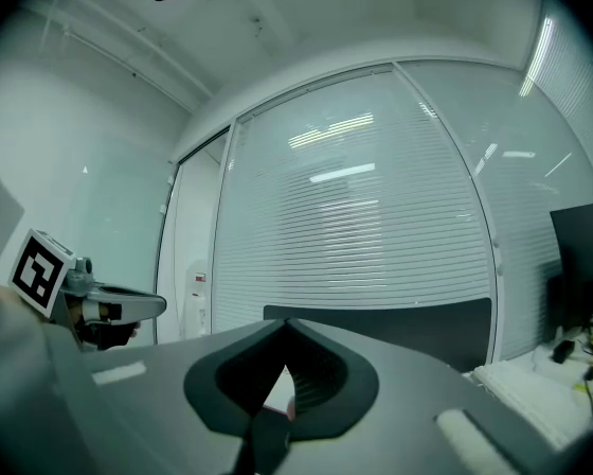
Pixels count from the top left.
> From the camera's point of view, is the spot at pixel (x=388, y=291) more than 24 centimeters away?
Yes.
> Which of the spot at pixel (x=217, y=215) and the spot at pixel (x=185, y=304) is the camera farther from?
The spot at pixel (x=185, y=304).
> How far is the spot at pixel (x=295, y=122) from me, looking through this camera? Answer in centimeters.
~83 centimeters.
